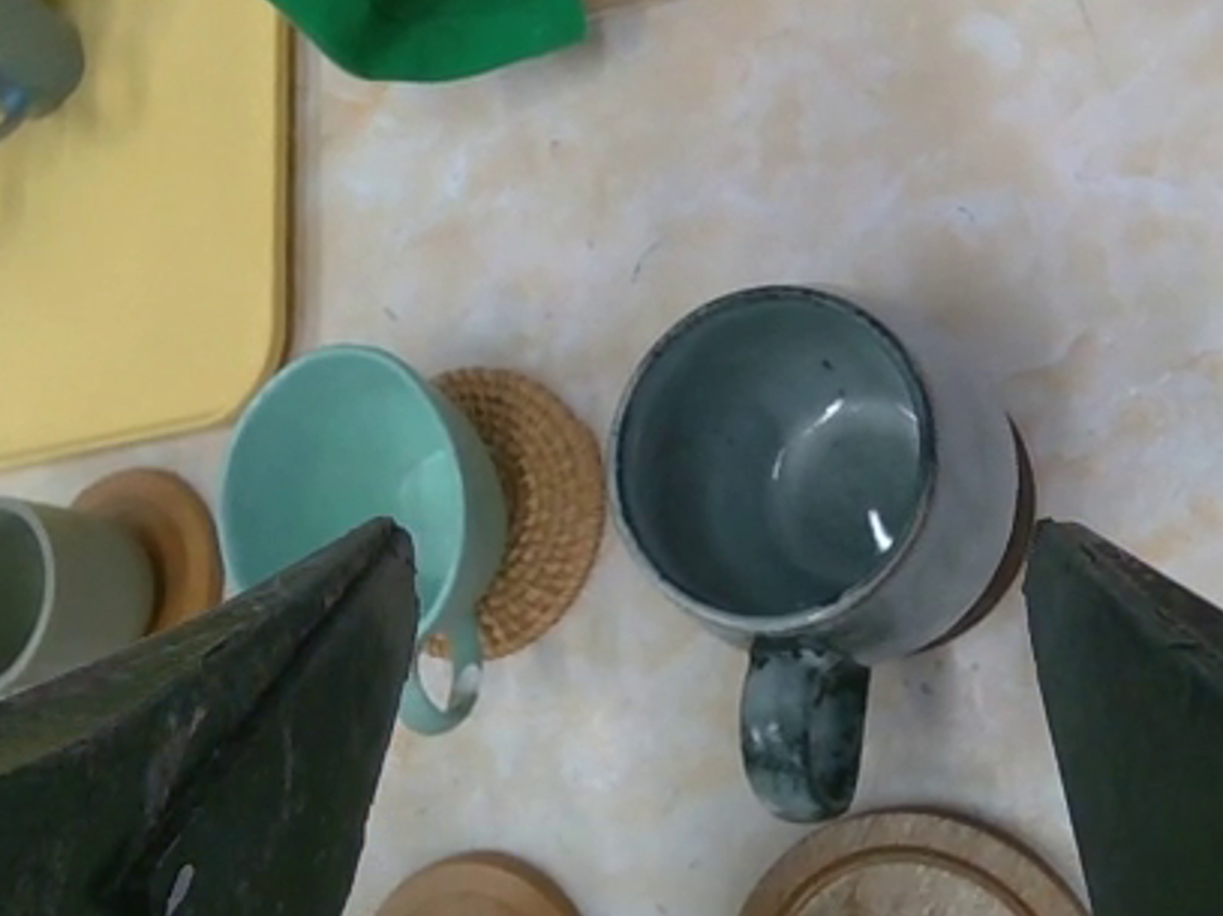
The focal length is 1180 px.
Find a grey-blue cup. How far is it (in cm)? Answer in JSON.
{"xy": [809, 467], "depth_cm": 34.8}
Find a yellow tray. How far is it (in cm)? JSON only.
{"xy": [88, 301], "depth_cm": 48.7}
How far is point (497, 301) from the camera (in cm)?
41.5
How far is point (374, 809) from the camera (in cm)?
39.2
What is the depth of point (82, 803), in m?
0.072
